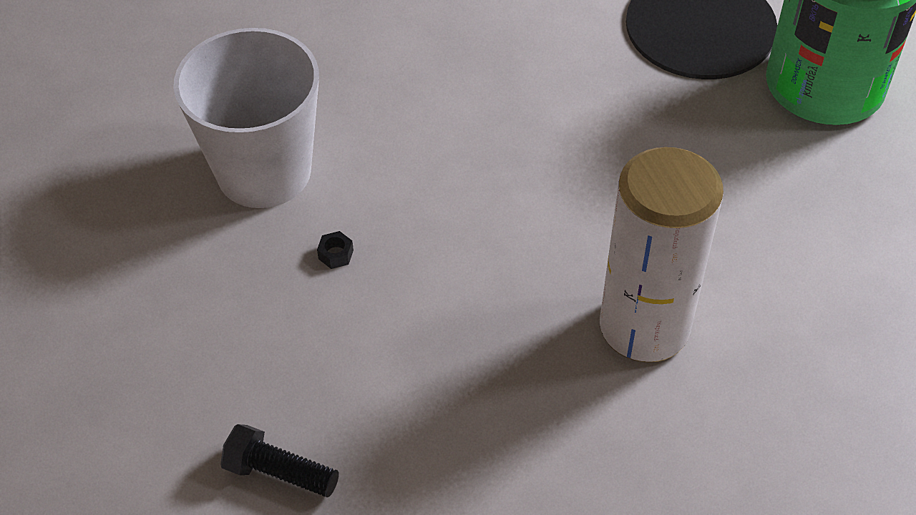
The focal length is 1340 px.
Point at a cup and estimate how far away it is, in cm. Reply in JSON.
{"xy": [251, 97], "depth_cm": 85.0}
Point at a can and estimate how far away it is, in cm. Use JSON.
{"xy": [658, 252], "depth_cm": 68.4}
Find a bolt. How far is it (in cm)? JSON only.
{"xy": [274, 461], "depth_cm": 71.4}
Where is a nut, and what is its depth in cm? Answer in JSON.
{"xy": [334, 242], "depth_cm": 82.0}
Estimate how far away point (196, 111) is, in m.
0.818
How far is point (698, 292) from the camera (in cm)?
73.5
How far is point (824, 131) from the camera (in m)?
0.878
